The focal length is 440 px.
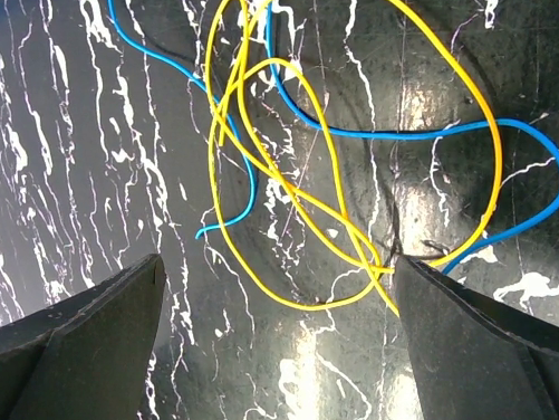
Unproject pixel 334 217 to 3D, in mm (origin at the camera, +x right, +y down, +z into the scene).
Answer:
(25, 3, 197)

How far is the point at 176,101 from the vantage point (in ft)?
0.777

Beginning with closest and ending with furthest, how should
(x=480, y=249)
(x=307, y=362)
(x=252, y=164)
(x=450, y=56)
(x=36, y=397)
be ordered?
(x=36, y=397) < (x=450, y=56) < (x=480, y=249) < (x=252, y=164) < (x=307, y=362)

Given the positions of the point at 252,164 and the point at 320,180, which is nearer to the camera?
the point at 320,180

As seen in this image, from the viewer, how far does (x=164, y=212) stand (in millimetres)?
277

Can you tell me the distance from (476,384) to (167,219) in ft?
0.731

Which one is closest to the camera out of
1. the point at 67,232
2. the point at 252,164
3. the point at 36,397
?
the point at 36,397

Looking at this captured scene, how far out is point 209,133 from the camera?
0.229m

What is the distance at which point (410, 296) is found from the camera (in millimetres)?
131

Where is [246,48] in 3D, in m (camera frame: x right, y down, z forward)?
(-0.015, -0.072, 0.193)

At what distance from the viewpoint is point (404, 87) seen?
0.159 m

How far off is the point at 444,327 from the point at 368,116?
0.307 ft

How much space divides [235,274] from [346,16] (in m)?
0.151

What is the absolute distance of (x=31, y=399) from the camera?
71mm

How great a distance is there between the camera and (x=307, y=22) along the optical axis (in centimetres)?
17.4

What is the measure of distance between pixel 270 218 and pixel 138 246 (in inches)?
5.20

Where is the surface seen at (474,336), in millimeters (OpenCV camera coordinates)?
(39, 26, 87)

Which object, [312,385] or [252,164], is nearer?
[252,164]

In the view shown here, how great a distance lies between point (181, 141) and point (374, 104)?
120 millimetres

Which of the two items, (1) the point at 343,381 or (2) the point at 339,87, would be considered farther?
(1) the point at 343,381

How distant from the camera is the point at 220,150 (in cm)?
22.9

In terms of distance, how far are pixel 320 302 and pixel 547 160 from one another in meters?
0.121

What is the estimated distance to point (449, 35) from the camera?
0.472 feet
